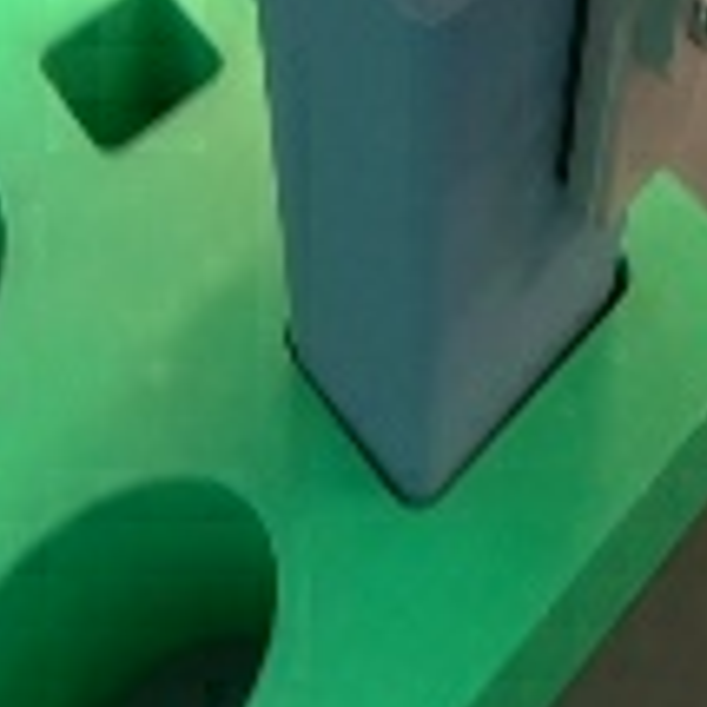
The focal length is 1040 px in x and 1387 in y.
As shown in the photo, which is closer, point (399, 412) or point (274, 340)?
point (399, 412)

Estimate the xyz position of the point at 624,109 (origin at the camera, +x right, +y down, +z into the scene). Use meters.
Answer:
(0.032, -0.022, 0.118)

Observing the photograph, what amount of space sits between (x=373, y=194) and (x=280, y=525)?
0.163 ft

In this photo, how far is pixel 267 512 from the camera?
15.8 centimetres

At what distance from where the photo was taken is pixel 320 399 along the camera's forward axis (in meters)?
0.166

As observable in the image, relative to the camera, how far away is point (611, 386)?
16.4 cm

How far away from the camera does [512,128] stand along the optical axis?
11.9cm

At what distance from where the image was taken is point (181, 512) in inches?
6.64

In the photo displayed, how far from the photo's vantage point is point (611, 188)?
126 millimetres

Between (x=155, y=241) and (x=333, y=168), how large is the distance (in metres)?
0.061

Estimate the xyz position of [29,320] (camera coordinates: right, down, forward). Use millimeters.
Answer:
(-53, -4, 174)

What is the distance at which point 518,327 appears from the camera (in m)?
0.148

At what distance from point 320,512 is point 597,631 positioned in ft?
0.198

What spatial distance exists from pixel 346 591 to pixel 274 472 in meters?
0.019

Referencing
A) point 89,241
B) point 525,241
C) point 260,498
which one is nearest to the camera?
point 525,241

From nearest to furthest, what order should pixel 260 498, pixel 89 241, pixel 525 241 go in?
pixel 525 241, pixel 260 498, pixel 89 241

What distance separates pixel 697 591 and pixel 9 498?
0.126 m

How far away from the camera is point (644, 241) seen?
0.573 ft

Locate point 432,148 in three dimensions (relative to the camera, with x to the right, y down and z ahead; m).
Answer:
(0.009, -0.017, 0.111)

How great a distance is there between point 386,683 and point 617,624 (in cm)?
7.0

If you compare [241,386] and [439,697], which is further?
[241,386]

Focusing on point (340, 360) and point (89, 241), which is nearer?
point (340, 360)

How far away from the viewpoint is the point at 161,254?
179 millimetres
